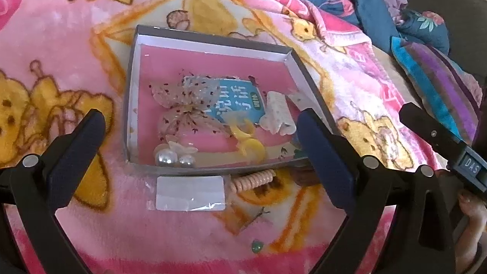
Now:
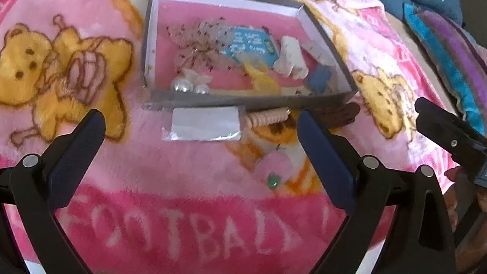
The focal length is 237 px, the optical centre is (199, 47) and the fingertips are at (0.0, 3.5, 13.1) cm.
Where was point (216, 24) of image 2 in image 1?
[202, 83]
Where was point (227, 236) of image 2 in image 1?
out of view
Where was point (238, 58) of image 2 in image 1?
[224, 118]
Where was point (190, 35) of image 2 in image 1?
[174, 96]
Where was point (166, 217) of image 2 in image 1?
out of view
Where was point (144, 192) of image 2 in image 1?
[133, 260]
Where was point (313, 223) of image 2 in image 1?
out of view
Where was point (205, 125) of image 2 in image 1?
[190, 195]
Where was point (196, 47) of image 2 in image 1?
[181, 109]
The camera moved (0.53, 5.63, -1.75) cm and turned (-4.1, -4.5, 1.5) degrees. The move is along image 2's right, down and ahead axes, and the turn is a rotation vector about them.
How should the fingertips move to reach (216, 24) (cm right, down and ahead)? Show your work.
Match in image 1: (202, 83)
Lens distortion: small
With the camera's turn undone = (202, 83) rotated by (4.1, 4.5, -1.5) degrees = (221, 66)
Shift in y = 66 - 24 = 42 px
Pixels from centre = 66 - 47 = 19 px
Depth = (focal length * move down - pixels from centre * move ahead) / shift = (237 * 5.63 - 19 * (-1.75)) / 42 = (1334.31 - (-33.25)) / 42 = 1367.56 / 42 = 32.6 cm
Right of the camera = (x - centre x) * depth / focal length = (216 - 199) * 32.6 / 237 = 2.3 cm
Down from the camera = (y - centre y) * depth / focal length = (24 - 47) * 32.6 / 237 = -3.2 cm
From the fingertips = (right, down, depth) - fingertips = (2.3, -3.2, 32.6) - (0.0, 3.5, 13.1) = (2.3, -6.7, 19.5) cm
If I closed now, would that point be between the fingertips? no
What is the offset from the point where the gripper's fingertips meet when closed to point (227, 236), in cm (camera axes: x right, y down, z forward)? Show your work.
Match in image 1: out of view, so can't triangulate
Depth: about 16.4 cm
Right of the camera: about 2.5 cm
Down from the camera: about 17.2 cm
From the fingertips = (right, down, depth) - fingertips = (2.5, 17.2, 16.4) - (0.0, 3.5, 13.1) = (2.5, 13.7, 3.3) cm
If I closed now, would that point be between the fingertips? no
